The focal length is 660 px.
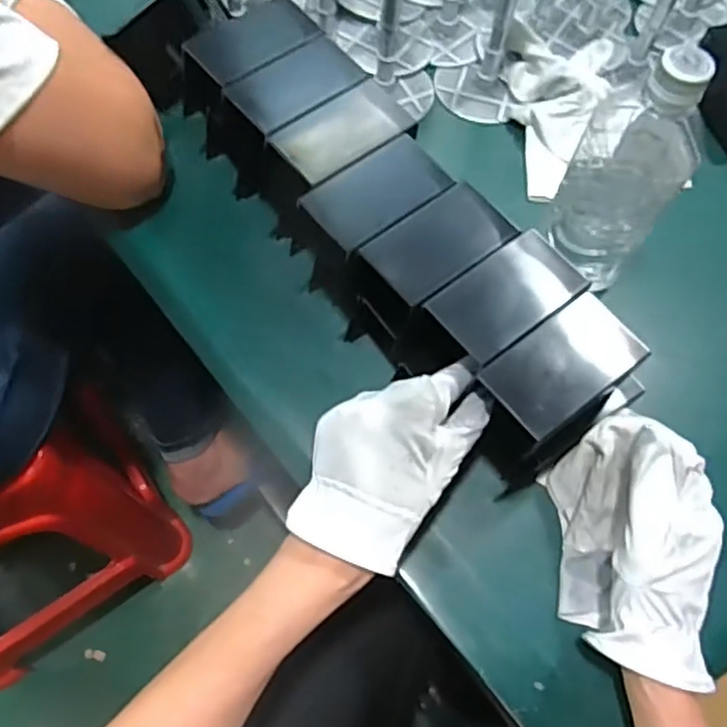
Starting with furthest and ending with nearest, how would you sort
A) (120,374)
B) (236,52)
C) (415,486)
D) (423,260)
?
(120,374)
(236,52)
(423,260)
(415,486)

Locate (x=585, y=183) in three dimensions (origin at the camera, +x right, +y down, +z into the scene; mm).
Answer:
(159, -129, 488)

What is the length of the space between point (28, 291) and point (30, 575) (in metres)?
0.716

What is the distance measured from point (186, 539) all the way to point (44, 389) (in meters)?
0.562

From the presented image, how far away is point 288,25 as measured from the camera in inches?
20.32

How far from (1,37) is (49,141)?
6.3cm

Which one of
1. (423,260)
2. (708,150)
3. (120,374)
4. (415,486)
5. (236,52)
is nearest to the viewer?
(415,486)

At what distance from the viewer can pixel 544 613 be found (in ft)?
1.444

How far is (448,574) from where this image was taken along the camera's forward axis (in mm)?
448

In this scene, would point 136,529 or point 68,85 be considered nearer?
point 68,85

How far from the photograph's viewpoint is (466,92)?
641mm

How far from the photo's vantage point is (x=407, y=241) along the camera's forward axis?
42.7cm

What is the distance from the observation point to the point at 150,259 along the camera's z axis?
0.544 m

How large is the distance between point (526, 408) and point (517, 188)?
277 mm

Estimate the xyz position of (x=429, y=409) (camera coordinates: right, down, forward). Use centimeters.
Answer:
(3.8, 2.7, 38.5)

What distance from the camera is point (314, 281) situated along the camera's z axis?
0.530m

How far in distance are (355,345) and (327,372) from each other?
0.105 feet

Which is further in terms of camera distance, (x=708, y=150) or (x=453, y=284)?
(x=708, y=150)

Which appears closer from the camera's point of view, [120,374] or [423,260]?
[423,260]

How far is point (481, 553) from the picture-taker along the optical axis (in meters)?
0.458

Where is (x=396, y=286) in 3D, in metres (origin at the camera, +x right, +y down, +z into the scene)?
(0.020, -0.048, 0.413)

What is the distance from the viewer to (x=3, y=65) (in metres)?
0.408

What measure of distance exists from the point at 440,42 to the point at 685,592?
537 mm
